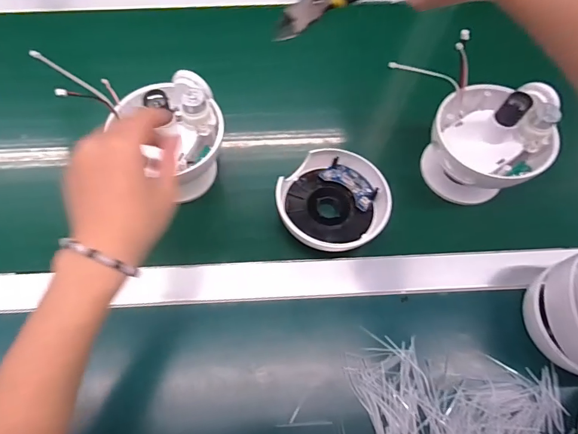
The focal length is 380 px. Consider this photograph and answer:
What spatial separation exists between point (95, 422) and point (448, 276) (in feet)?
1.510

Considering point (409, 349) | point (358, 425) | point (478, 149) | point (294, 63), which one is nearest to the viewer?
point (358, 425)

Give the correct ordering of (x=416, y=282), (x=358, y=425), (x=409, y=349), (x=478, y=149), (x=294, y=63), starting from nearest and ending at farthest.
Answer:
(x=358, y=425)
(x=409, y=349)
(x=478, y=149)
(x=416, y=282)
(x=294, y=63)

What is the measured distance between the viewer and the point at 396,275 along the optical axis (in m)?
0.524

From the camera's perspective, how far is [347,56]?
96.2 centimetres

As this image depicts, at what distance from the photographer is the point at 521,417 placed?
36.3cm

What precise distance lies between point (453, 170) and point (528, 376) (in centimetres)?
21.8

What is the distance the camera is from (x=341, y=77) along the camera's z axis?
997 mm

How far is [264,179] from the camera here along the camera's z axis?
0.497m

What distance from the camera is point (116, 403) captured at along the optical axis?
1.360 ft

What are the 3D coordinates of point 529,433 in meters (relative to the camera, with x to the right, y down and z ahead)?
(0.221, 0.202, 0.358)

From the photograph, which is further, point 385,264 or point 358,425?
point 385,264

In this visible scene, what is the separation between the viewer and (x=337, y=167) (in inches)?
17.73

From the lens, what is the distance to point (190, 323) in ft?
1.613

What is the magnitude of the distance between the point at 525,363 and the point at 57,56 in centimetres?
99.5

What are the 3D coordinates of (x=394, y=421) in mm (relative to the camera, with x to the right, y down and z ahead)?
(96, 190, 347)

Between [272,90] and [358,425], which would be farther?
[272,90]

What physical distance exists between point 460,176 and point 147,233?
0.336 m

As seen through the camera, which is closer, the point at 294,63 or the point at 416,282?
the point at 416,282

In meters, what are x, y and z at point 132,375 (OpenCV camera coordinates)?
(-0.195, 0.197, 0.439)

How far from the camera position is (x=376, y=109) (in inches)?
38.02

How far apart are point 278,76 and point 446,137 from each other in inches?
29.19

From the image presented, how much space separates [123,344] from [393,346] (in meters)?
0.319
